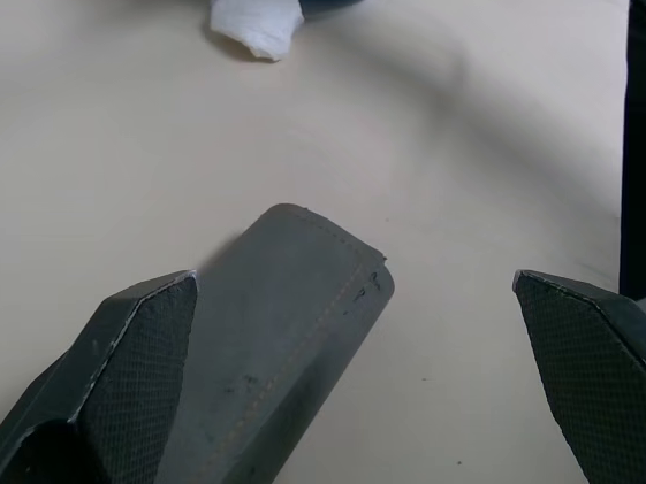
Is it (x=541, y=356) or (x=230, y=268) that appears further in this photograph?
(x=230, y=268)

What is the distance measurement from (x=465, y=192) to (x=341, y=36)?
0.13 meters

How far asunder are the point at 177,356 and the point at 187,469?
1.04 inches

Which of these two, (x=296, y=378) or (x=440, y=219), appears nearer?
(x=296, y=378)

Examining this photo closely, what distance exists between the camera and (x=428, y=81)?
26.4 cm

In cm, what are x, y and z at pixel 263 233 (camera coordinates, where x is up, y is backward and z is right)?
(0.3, -14.9, -2.0)

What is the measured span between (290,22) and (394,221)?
14.7 cm

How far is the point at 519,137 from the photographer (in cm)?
24.5

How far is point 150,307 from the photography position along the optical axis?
0.248 ft

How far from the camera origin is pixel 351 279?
137 millimetres

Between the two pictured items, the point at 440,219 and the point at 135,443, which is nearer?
the point at 135,443

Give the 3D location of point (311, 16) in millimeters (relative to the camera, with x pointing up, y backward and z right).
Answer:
(142, -285, -7)

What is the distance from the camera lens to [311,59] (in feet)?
0.85

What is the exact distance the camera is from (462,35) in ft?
0.99

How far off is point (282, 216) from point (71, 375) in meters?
0.10

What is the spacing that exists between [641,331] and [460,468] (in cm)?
8.5

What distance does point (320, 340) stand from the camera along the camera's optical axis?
0.12m

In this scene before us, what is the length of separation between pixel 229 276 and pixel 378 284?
4.6 cm

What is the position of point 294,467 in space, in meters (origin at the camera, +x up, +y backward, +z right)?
(-0.065, -0.130, -0.008)

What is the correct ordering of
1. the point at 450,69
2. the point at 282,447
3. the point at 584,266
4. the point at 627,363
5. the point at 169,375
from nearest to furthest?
the point at 627,363
the point at 169,375
the point at 282,447
the point at 584,266
the point at 450,69

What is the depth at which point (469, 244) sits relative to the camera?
0.631 ft

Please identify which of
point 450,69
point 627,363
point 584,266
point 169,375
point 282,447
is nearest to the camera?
point 627,363

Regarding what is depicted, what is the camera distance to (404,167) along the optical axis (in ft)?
0.71
